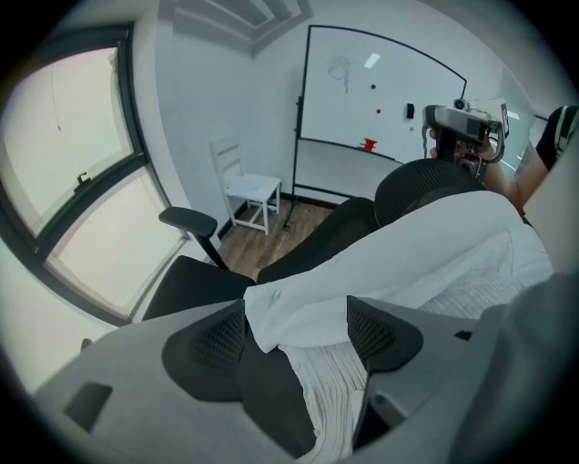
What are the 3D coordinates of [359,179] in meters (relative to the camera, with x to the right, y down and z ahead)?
(0.734, -0.561, 1.303)

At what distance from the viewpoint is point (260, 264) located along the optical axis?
1.137m

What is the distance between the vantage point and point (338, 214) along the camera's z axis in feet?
0.916

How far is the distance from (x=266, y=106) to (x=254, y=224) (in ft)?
3.927

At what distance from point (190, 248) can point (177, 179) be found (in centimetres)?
66.6

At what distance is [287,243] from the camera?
130.4 centimetres

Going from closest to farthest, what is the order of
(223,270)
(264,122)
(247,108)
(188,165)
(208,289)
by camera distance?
(208,289) → (223,270) → (188,165) → (247,108) → (264,122)

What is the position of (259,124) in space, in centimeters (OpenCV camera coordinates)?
(-32.5, -111.7, 120.2)

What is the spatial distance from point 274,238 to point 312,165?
87.0cm

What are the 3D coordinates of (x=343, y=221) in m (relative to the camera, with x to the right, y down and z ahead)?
(0.110, -0.020, 0.266)

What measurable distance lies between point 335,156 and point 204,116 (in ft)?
3.845

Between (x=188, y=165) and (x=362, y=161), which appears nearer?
(x=188, y=165)

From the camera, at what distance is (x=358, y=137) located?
0.839 metres

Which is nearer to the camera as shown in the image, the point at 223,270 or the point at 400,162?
the point at 223,270

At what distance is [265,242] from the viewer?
1297mm

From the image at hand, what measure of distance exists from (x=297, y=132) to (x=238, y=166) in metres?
0.639

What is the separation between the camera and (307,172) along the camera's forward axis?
144.8 cm

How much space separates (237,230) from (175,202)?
65.3cm

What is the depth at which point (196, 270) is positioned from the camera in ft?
1.876

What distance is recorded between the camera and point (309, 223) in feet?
4.934

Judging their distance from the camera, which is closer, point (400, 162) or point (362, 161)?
point (400, 162)

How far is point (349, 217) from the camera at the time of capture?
26.0cm

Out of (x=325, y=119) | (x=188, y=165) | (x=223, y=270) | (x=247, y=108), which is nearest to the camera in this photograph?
(x=223, y=270)
